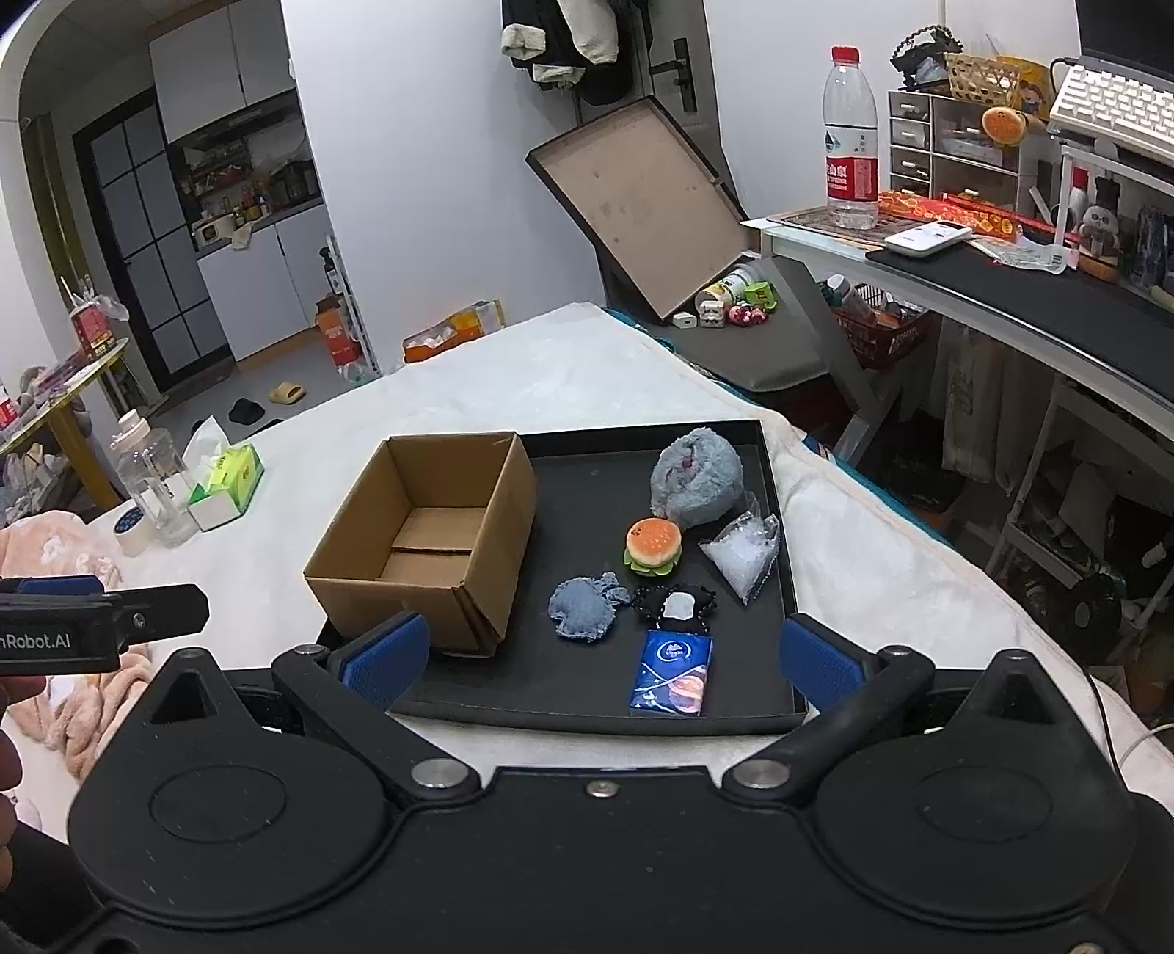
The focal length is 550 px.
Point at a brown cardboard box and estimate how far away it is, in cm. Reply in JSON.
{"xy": [430, 534], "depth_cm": 56.6}
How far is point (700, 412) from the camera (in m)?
0.688
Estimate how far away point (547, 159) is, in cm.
89.1
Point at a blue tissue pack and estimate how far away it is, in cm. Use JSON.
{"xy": [674, 664], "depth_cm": 39.6}
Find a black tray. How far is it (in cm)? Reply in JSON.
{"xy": [544, 680], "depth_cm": 42.4}
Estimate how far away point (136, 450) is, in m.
0.621
